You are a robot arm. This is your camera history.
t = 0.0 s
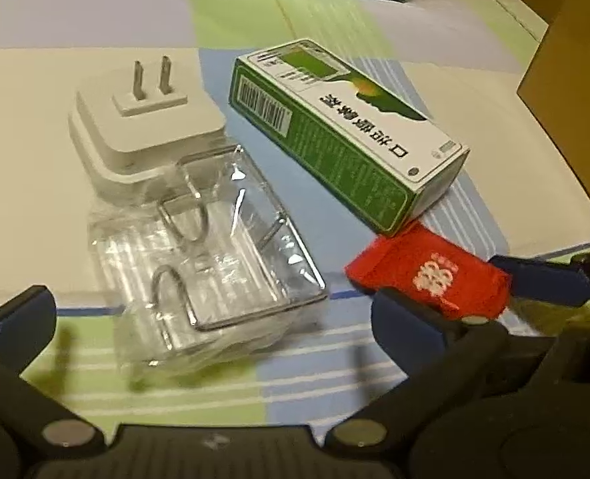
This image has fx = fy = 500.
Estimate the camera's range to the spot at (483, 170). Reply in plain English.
Roughly 0.285 m from the viewpoint.
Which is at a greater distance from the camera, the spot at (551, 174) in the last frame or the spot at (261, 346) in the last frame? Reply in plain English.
My answer is the spot at (551, 174) in the last frame.
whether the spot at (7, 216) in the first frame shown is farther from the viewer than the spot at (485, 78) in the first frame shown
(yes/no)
no
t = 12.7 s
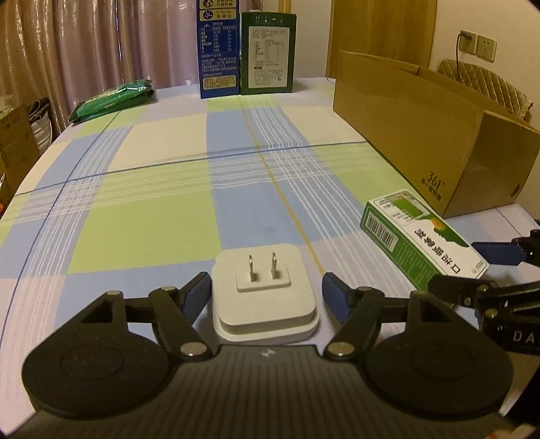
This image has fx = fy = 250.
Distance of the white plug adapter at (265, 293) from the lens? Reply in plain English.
I'd estimate 0.132 m.
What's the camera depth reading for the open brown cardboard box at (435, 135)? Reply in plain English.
About 0.219 m from the camera.
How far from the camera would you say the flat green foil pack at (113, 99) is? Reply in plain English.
0.463 m, roughly.
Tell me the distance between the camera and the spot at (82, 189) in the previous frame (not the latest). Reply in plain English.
0.199 m or so.
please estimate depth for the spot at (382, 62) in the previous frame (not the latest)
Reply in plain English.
0.331 m from the camera.
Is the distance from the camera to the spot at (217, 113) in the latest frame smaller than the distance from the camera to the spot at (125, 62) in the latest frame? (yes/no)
yes
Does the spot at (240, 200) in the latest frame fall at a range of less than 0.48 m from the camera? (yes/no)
yes
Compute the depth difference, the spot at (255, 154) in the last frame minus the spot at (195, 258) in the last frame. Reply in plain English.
By about 0.131 m.
